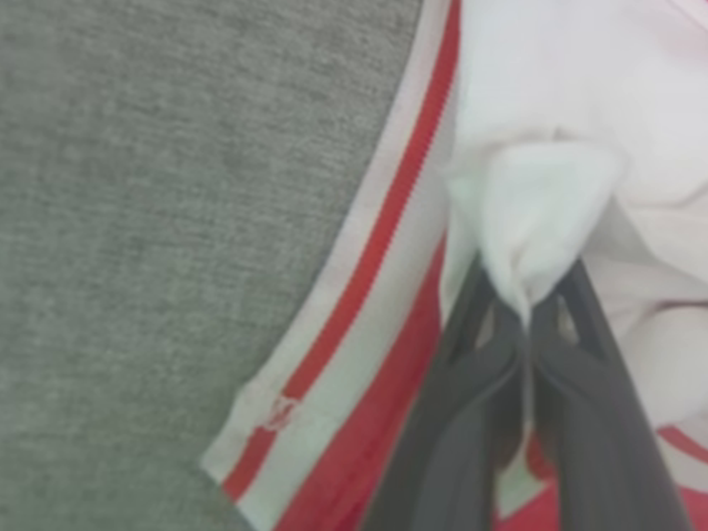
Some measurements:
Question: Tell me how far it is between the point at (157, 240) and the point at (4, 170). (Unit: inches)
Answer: 0.8 inches.

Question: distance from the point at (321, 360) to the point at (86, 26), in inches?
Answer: 2.3 inches.

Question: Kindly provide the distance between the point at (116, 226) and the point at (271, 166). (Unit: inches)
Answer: 0.9 inches.

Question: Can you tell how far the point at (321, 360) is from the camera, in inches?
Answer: 4.6 inches.

